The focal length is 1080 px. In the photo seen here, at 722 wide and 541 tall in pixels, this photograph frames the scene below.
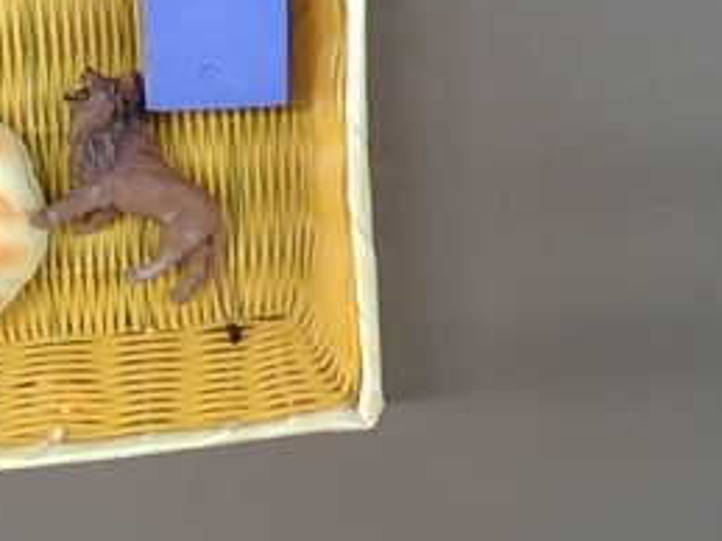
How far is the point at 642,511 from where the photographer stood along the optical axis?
23.30 inches

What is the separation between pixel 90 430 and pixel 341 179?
161 millimetres

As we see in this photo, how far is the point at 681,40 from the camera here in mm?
523

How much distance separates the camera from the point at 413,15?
50.7 centimetres

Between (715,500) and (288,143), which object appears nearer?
(288,143)

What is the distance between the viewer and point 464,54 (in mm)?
514

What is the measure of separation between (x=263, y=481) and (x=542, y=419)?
14.9 centimetres

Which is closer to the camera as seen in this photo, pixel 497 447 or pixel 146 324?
pixel 146 324

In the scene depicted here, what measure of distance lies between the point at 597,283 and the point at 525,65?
4.60 inches

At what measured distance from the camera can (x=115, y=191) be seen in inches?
18.86

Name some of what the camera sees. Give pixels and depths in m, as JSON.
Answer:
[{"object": "yellow basket", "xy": [349, 143], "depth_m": 0.452}]

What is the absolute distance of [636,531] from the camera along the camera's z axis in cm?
59.5

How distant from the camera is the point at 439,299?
1.793 feet

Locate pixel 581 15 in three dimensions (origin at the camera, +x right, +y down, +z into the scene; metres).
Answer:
(0.103, -0.121, 0.515)

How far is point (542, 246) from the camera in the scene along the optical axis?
21.43 inches

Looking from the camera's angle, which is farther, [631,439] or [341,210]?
[631,439]

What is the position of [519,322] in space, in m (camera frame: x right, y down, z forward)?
(0.080, 0.026, 0.554)

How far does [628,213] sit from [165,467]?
0.27 metres
